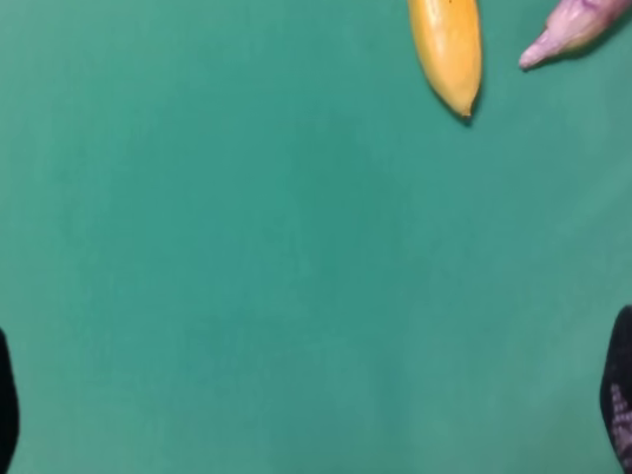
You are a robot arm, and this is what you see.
> Looking at the gripper, is the banana near (443, 8) off to its left or its right?
I'm going with right.
> How much more must the gripper move forward for its fingers to be level with the banana near (443, 8)?
About 25.9 cm, forward only.
> In the picture from the camera on the wrist, what's the up/down difference between the banana near (443, 8) and the gripper's direction line?
2.2 cm up in the wrist view.
